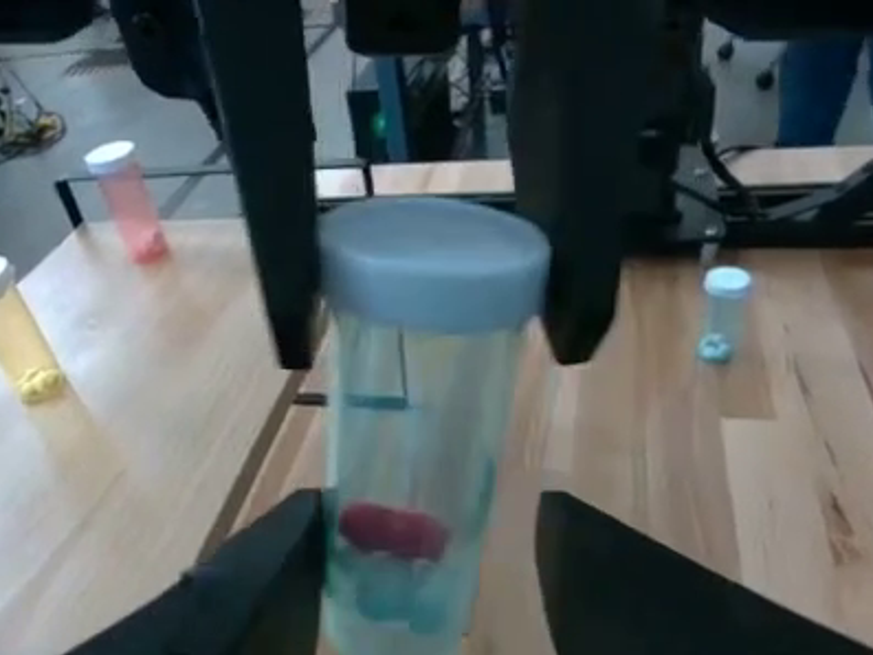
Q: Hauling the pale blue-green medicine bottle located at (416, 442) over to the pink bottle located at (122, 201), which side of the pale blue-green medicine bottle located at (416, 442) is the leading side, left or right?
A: left
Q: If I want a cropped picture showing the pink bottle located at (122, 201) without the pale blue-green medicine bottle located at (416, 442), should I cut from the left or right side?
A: right
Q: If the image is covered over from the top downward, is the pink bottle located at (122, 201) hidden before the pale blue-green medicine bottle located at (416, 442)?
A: yes
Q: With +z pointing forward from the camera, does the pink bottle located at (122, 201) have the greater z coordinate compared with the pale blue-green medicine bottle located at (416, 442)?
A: yes
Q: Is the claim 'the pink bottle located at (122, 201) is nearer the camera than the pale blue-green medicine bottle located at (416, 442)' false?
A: yes
